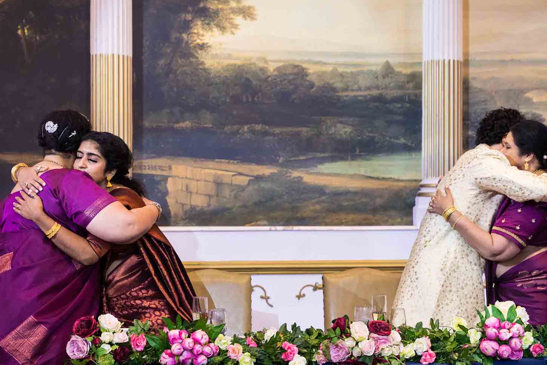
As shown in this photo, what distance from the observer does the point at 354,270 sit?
358cm

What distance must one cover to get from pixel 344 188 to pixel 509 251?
202 cm

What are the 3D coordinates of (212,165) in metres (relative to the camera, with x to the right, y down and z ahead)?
(-0.41, -0.11, 4.67)

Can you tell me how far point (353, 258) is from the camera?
4.44 metres

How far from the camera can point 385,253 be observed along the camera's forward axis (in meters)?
4.43

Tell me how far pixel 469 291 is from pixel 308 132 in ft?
7.00

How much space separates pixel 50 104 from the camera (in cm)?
453

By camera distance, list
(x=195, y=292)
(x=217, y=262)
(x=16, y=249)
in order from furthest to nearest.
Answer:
1. (x=217, y=262)
2. (x=195, y=292)
3. (x=16, y=249)

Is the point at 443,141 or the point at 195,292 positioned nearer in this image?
the point at 195,292

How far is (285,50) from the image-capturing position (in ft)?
15.6

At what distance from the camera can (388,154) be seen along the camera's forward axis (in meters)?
4.76

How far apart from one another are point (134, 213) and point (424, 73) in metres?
2.69

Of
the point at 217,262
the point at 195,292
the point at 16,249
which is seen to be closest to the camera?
the point at 16,249

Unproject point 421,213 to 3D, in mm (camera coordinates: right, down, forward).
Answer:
(965, 204, 4515)

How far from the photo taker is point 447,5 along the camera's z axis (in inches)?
180

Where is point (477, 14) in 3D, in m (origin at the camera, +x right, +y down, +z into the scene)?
(1.40, -1.15, 4.79)

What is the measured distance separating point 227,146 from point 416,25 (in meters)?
1.54

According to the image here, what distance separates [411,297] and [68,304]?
4.45 feet

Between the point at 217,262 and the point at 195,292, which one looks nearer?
the point at 195,292

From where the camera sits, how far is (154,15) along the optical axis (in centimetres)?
468

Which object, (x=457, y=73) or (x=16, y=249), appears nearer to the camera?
(x=16, y=249)

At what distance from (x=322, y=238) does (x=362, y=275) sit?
911 mm

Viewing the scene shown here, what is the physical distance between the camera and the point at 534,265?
2.83m
